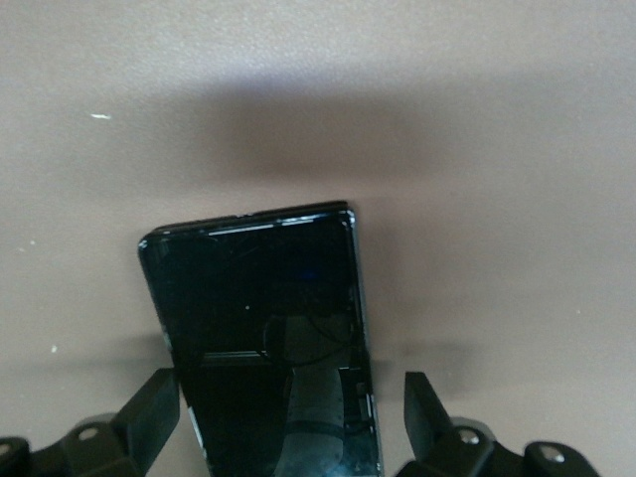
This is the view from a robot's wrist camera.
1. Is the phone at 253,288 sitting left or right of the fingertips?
Left.
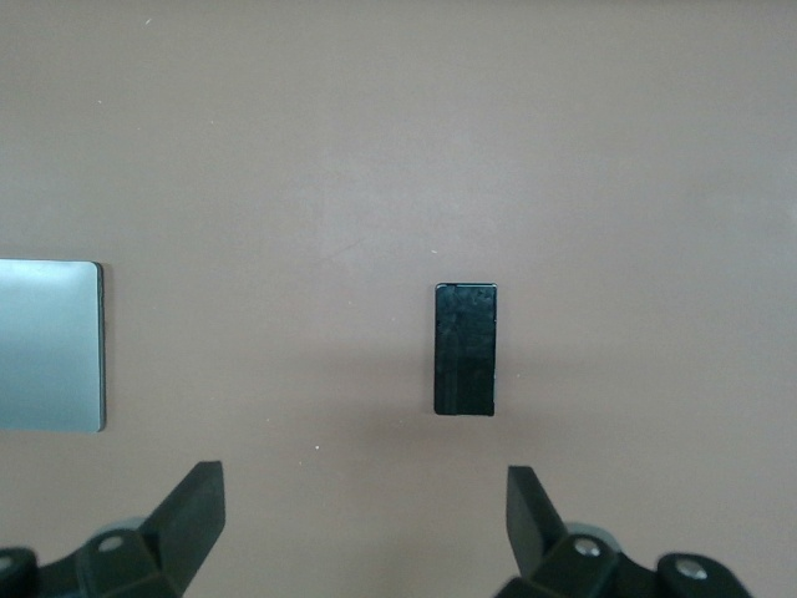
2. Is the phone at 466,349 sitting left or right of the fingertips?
Right.
